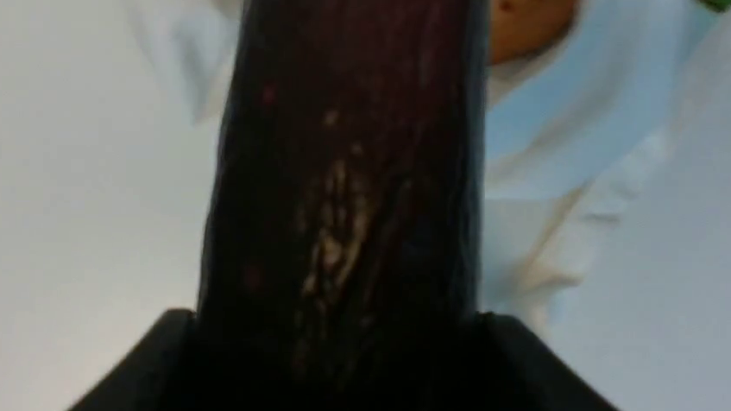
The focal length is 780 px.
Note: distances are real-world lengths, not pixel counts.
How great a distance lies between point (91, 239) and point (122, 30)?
10.2 centimetres

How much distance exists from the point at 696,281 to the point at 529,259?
0.09 metres

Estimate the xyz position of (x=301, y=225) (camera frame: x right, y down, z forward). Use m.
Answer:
(-0.009, 0.003, 0.106)

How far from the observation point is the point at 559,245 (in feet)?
1.27

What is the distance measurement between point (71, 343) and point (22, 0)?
0.542 ft

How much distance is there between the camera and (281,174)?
0.11 m

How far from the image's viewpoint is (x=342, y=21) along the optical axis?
0.11m

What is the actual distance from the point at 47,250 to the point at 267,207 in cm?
29.2

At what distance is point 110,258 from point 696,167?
0.962 feet

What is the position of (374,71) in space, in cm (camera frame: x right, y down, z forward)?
(0.1, -1.9, 10.7)

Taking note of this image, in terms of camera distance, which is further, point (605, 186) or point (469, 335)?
point (605, 186)

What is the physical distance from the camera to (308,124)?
0.351 ft

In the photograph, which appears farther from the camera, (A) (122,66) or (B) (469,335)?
(A) (122,66)

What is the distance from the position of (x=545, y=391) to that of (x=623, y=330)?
32.7 centimetres

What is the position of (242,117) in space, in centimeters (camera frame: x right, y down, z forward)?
(-1.7, -1.3, 11.0)

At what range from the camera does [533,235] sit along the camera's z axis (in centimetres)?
38.1

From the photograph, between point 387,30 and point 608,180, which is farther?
point 608,180

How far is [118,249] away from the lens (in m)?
0.37

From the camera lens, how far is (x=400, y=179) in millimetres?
107

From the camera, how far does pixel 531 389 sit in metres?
0.09

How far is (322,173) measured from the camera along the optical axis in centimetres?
10.6
